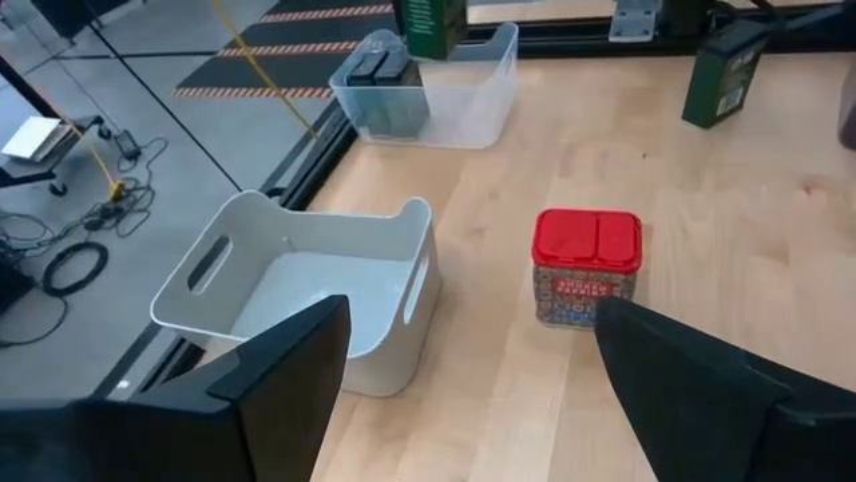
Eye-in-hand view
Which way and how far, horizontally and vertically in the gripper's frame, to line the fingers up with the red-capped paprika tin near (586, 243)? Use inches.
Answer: 3.4 inches to the right and 1.4 inches down
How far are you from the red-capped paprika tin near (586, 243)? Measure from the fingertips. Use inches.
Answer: about 7.3 inches
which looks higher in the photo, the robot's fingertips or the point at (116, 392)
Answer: the robot's fingertips
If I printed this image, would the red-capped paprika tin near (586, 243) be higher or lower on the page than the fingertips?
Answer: higher
